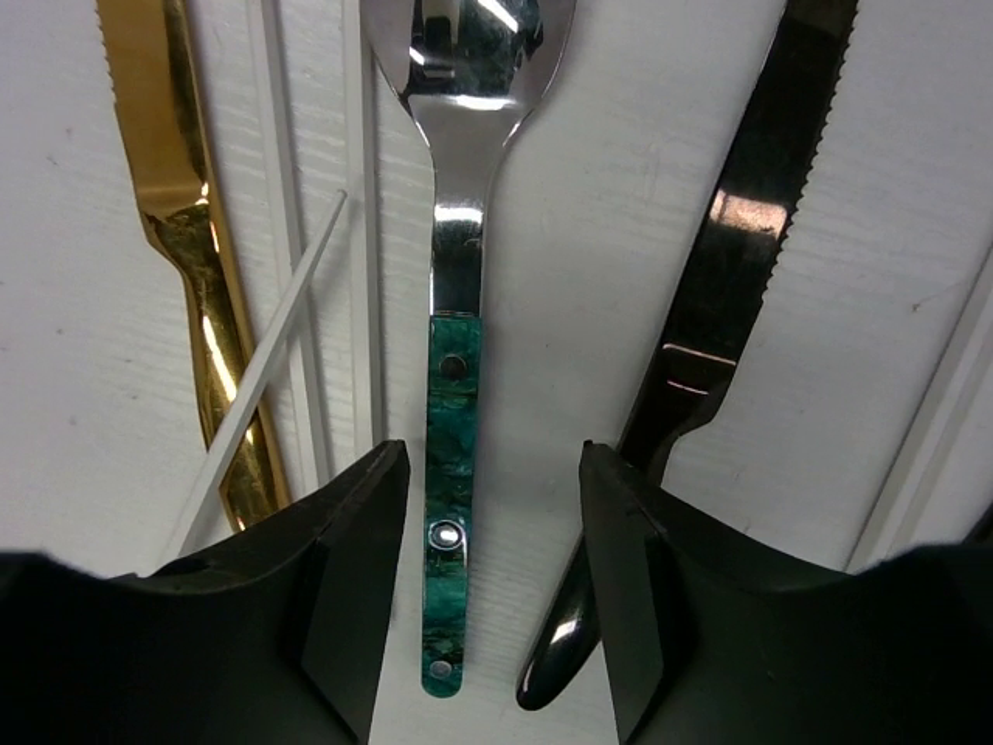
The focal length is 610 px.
1. If this photo were cropped to just its left half, would most of the gold knife at 146,31 survive the crop?
A) no B) yes
B) yes
2. If this photo were flipped horizontally, left to right, would the gold knife at 146,31 be on the left or right side of the spoon at 470,65?
A) left B) right
B) right
